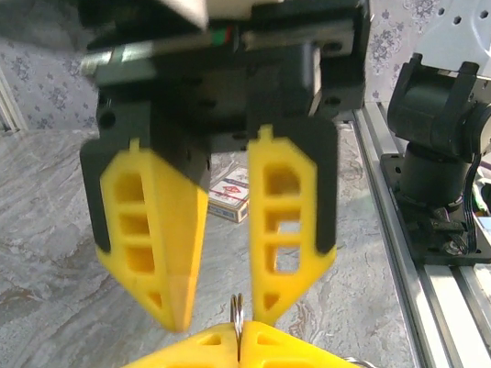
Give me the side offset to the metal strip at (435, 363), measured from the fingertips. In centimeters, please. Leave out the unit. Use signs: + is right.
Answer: 14.3
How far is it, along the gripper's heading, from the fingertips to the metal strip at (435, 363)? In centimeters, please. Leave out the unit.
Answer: 11.5
